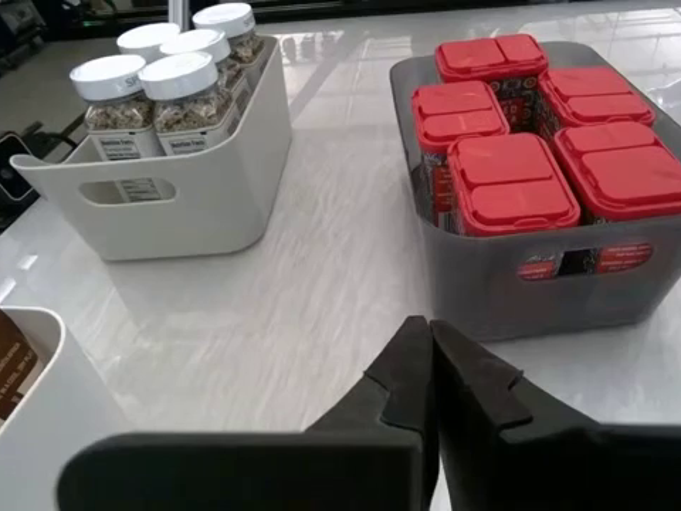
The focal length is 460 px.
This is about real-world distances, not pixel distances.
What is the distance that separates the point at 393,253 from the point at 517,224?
128mm

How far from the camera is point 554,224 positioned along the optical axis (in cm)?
18.0

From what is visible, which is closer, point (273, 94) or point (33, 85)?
point (273, 94)

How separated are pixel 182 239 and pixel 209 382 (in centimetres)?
10.3

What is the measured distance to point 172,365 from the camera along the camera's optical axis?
0.268 meters

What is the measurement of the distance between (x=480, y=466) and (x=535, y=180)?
0.521 feet

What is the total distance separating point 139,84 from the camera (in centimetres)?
29.8

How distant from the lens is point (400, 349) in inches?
3.32

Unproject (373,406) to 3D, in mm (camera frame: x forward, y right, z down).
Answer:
(63, 5, 21)

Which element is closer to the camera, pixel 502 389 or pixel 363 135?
pixel 502 389

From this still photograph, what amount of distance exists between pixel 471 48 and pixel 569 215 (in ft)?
0.517

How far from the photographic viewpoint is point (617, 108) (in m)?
0.227

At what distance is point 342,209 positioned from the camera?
34.6cm

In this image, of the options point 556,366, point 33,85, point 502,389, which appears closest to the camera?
point 502,389

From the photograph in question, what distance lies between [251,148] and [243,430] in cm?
17.3

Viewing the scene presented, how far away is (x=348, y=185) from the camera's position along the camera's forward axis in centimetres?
36.7

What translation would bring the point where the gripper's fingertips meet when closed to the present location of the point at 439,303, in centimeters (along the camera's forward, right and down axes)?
(12.4, 3.0, 0.5)

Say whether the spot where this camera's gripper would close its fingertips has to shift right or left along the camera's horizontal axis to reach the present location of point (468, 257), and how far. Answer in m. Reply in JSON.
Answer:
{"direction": "right", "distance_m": 0.034}

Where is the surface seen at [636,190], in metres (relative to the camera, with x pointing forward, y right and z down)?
(0.181, 0.124, -0.027)

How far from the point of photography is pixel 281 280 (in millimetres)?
303

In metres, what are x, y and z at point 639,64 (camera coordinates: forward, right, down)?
(0.441, 0.306, -0.196)

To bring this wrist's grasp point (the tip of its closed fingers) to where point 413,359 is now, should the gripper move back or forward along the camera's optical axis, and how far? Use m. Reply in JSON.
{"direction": "back", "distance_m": 0.028}

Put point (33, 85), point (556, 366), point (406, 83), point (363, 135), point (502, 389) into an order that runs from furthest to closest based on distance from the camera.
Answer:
point (33, 85), point (363, 135), point (406, 83), point (556, 366), point (502, 389)

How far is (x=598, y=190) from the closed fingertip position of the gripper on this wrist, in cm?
12.7

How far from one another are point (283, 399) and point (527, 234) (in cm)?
14.7

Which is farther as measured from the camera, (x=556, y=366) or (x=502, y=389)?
(x=556, y=366)

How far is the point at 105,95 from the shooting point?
0.293 m
